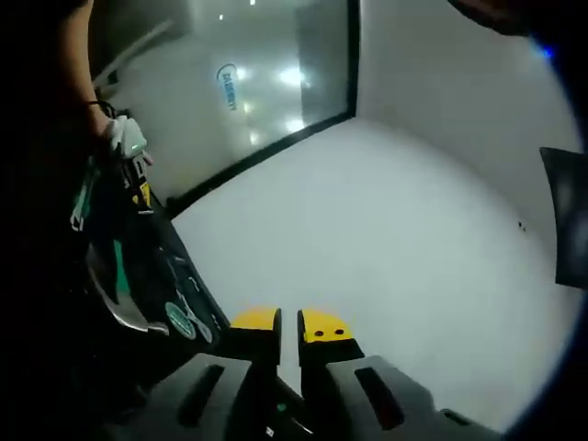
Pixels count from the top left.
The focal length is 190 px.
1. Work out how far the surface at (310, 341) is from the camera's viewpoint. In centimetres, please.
7.3
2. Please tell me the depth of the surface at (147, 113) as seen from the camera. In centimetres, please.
53.5
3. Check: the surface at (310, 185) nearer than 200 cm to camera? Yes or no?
Yes.
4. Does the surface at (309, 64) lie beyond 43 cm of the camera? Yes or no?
Yes.
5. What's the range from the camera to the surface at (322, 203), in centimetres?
84.7
